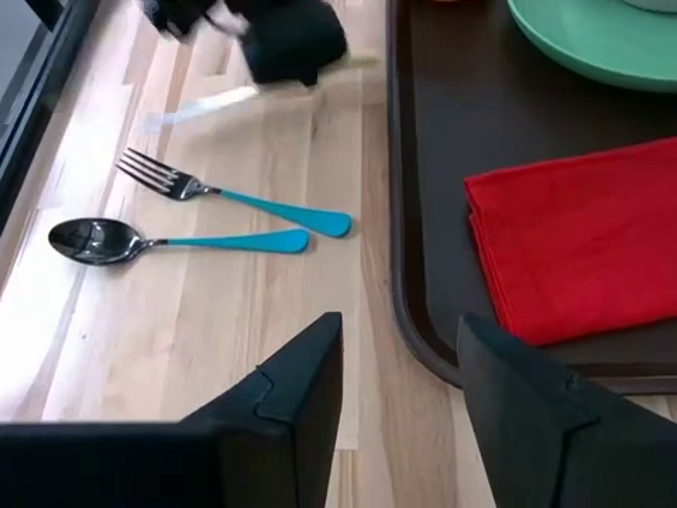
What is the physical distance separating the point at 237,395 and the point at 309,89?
38.4cm

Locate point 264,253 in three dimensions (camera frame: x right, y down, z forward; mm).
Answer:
(-54, 0, 340)

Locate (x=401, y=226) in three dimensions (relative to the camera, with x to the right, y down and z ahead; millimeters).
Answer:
(43, -19, 311)

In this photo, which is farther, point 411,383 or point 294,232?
point 294,232

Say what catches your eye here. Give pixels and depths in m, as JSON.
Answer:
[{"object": "blue-handled fork", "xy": [295, 213], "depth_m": 0.350}]

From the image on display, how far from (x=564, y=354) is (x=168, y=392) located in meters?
0.25

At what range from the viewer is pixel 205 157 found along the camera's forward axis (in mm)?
400

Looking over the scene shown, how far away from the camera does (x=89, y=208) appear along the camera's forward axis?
1.311 feet

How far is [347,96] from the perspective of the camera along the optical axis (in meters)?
0.40

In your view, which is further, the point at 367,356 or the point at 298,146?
the point at 298,146

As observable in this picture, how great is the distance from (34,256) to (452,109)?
1.183ft

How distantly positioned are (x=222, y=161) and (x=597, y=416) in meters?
0.37

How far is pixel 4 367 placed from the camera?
1.118ft

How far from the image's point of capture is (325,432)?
3.27 inches

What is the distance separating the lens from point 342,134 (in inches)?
14.95

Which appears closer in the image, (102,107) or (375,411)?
(375,411)

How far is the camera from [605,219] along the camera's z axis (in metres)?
0.28

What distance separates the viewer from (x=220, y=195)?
0.38 meters
